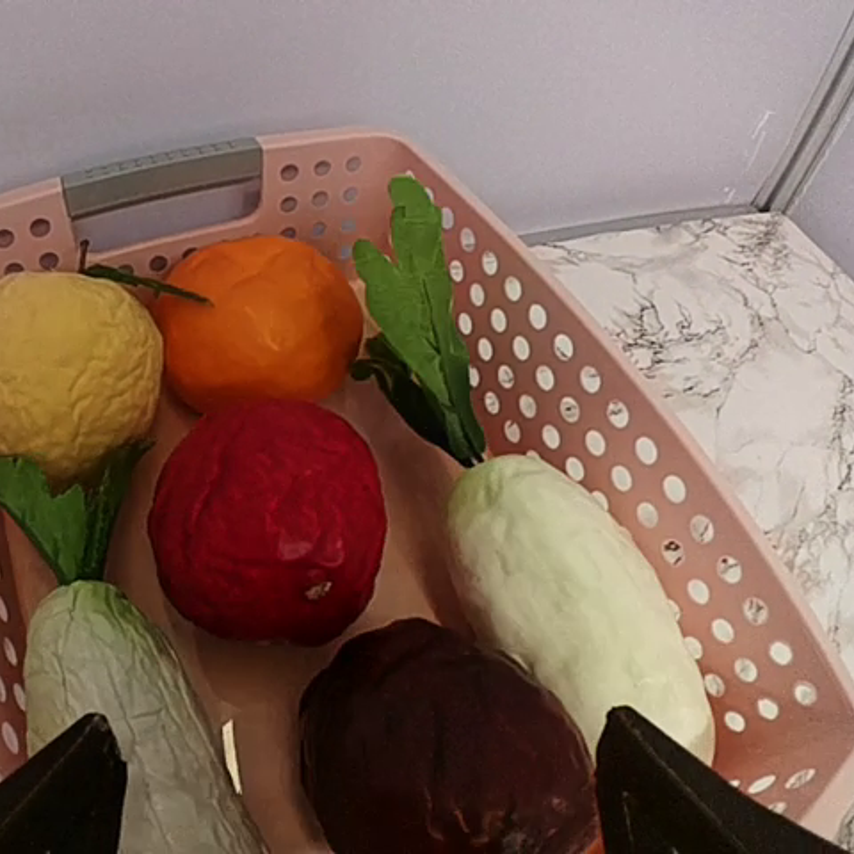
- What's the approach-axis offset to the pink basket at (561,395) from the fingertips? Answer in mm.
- 122mm ahead.
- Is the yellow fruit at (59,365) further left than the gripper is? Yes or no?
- yes
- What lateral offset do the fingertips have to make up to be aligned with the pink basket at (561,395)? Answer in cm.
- For the pink basket at (561,395): 7cm to the right.
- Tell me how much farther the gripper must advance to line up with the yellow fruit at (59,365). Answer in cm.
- Approximately 9cm.
